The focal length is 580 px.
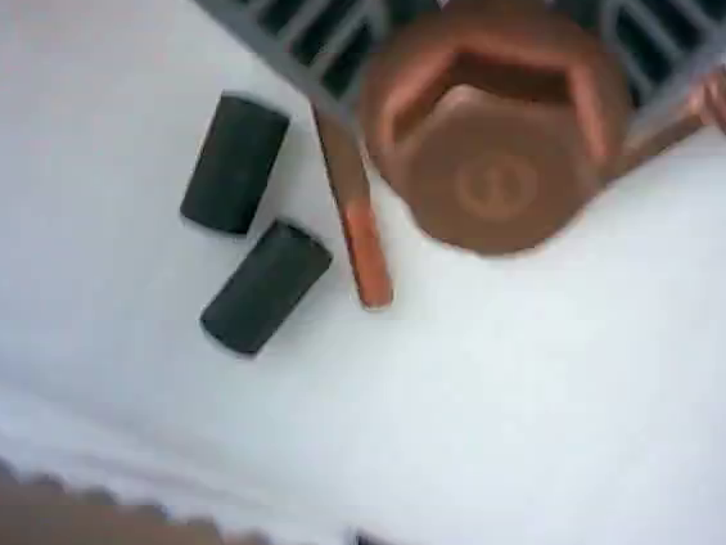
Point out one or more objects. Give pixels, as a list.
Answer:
- copper bolt [495, 151]

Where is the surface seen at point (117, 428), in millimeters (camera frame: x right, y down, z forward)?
(-122, 78, 288)

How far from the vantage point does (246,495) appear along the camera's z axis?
28.8cm

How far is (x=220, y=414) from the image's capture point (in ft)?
0.965

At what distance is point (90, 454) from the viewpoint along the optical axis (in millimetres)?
284

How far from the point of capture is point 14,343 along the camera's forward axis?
29.0 cm

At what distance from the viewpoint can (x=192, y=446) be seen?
0.951ft

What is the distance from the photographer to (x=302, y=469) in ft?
0.960

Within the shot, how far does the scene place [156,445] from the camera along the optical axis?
288 mm

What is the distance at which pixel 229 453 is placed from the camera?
29.1 cm
